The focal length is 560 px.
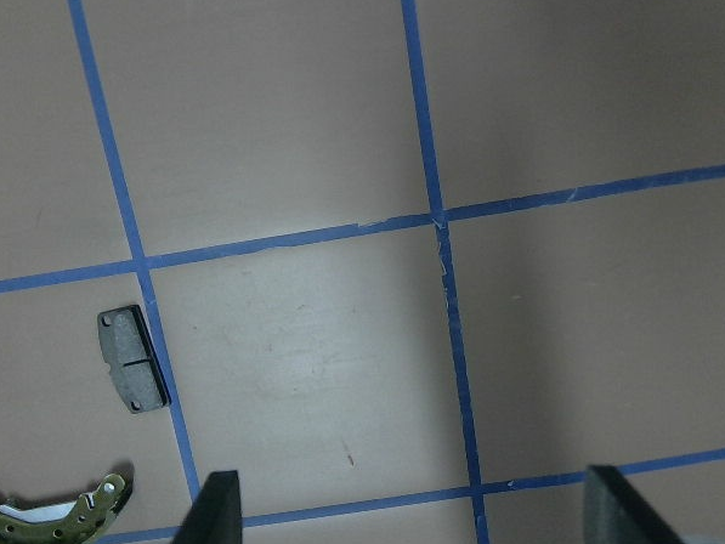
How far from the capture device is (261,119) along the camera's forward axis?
42.7 cm

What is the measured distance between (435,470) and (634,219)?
0.262 m

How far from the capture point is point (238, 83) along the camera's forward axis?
422mm

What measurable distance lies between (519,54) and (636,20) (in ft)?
0.288

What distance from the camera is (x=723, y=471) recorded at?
47.7 cm

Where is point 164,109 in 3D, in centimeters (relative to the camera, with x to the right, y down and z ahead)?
(-14.9, -12.2, 42.7)

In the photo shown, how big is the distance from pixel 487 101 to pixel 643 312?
0.210m

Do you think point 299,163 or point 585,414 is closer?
point 299,163

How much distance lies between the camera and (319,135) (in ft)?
1.407

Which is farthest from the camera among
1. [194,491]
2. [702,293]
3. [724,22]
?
[194,491]

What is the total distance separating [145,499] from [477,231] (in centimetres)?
36.6

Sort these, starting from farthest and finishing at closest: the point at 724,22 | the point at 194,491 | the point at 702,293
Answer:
the point at 194,491, the point at 702,293, the point at 724,22

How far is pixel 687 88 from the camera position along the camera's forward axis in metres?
0.418

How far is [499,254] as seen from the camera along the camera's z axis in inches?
17.49

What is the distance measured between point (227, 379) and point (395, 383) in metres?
0.139

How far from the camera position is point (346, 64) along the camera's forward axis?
41.9 cm

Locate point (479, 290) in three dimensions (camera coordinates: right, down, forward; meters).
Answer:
(0.093, 0.015, 0.450)

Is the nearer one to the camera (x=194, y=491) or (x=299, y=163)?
(x=299, y=163)

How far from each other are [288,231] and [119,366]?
17.7 centimetres

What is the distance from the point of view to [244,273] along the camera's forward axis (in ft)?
1.477

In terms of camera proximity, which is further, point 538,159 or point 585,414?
point 585,414

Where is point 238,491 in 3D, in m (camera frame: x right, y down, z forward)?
(-0.032, 0.056, 0.143)

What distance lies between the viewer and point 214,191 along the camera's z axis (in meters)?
0.438
